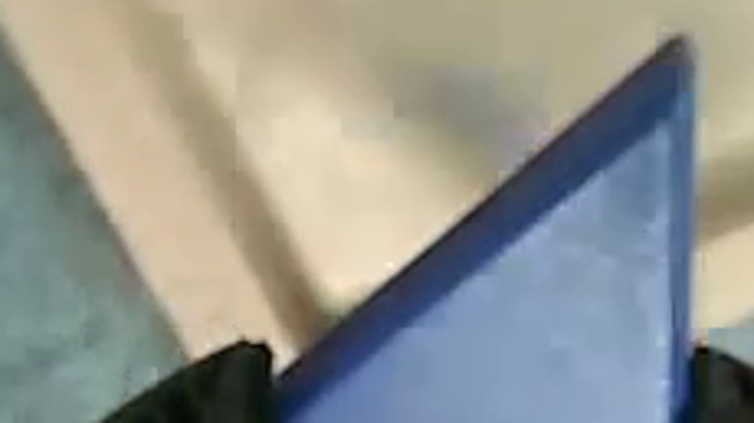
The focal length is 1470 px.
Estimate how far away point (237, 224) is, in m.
0.144
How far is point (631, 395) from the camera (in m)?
0.111
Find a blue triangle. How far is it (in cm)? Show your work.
Pixel: (493, 411)
Edge pixels: (280, 384), (683, 395)
Apparent span = √((683 − 280)² + (395 − 384)²) = 403 px
Real span ≈ 3.2 cm
Depth = focal length × real span ÷ apparent span = 1470 × 3.2 ÷ 403 = 11.7 cm
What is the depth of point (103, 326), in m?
0.156
